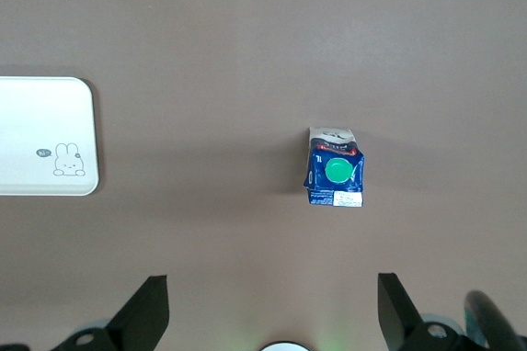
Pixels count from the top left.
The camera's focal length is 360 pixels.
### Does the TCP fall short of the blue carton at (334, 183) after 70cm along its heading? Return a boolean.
false

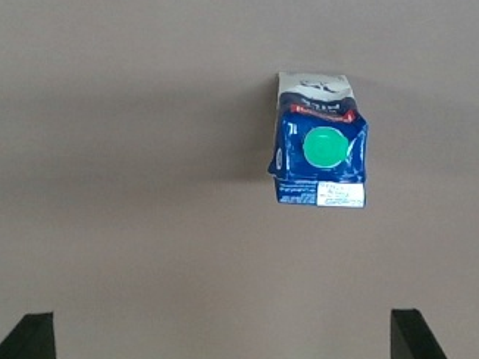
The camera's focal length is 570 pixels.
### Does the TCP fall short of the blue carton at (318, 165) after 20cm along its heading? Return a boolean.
true

